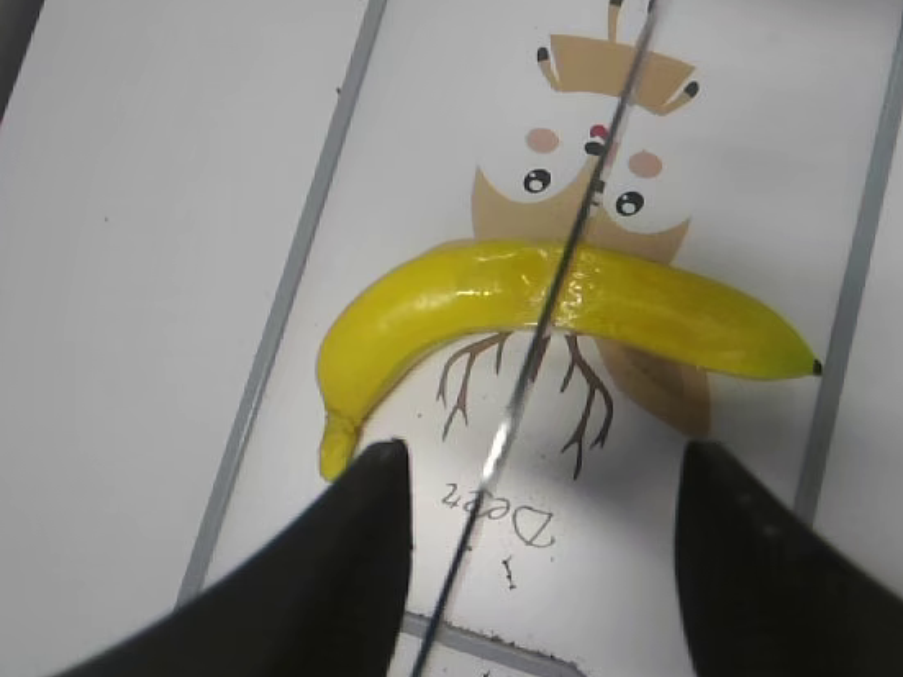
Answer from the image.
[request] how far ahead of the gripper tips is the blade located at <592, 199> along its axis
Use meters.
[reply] Something like 0.202 m.
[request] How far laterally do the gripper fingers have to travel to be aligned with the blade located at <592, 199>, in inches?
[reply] Just about 0.8 in right.
